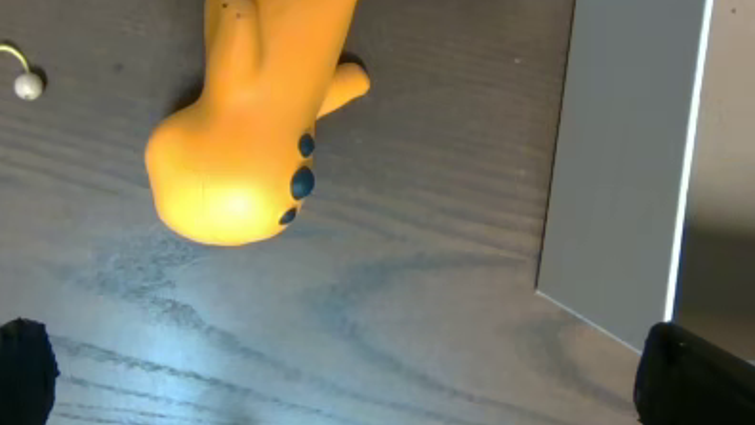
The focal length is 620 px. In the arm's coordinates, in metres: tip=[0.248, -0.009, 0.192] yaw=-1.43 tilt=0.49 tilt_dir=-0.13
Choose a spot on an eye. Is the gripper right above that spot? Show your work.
Eye: pixel (304, 180)
Spot straight below the gripper: (279, 227)
Gap right in the image ≈ 0.009 m
Gap up in the image ≈ 0.019 m
Image right, in the arm's axes = (cos(yaw), sin(yaw)) = (cos(-1.43), sin(-1.43)) = (0.140, -0.990)
Image up, in the arm's axes = (-sin(yaw), cos(yaw)) = (0.990, 0.140)
Move = gap right · image right + gap up · image up = 0.009 · (0.140, -0.990) + 0.019 · (0.990, 0.140) = (0.020, -0.006) m
Goal = tip + move = (0.248, -0.009) + (0.020, -0.006) = (0.268, -0.015) m
Distance to move = √(0.020² + (-0.006)²) = 0.021 m
Lined up (within 0.02 m)? 0.021 ≥ 0.02, so no
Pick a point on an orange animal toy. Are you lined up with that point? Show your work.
Orange animal toy: pixel (231, 145)
Spot straight below the gripper: (279, 227)
Gap right in the image ≈ -0.019 m
Gap up in the image ≈ 0.032 m
Image right, in the arm's axes = (cos(yaw), sin(yaw)) = (cos(-1.43), sin(-1.43)) = (0.140, -0.990)
Image up, in the arm's axes = (-sin(yaw), cos(yaw)) = (0.990, 0.140)
Move = gap right · image right + gap up · image up = -0.019 · (0.140, -0.990) + 0.032 · (0.990, 0.140) = (0.029, 0.023) m
Goal = tip + move = (0.248, -0.009) + (0.029, 0.023) = (0.277, 0.014) m
Distance to move = √(0.029² + 0.023²) = 0.037 m
Lined up (within 0.02 m)? 0.037 ≥ 0.02, so no
